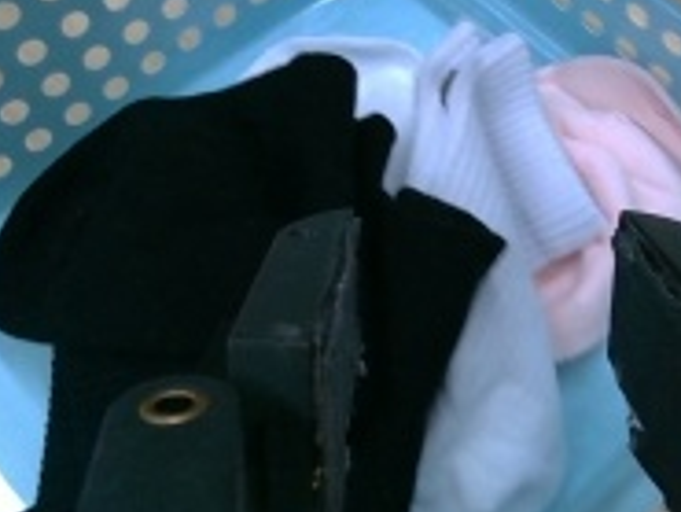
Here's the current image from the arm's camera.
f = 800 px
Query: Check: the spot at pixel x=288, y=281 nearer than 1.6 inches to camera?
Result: no
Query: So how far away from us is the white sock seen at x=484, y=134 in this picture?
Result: approximately 8.2 inches
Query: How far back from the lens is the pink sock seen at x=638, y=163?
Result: approximately 9.5 inches
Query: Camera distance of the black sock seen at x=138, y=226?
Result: approximately 9.4 inches
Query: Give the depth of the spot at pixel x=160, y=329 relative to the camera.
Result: approximately 9.2 inches
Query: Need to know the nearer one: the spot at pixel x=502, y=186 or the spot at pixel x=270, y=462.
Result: the spot at pixel x=270, y=462
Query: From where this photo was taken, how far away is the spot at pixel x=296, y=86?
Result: approximately 8.7 inches
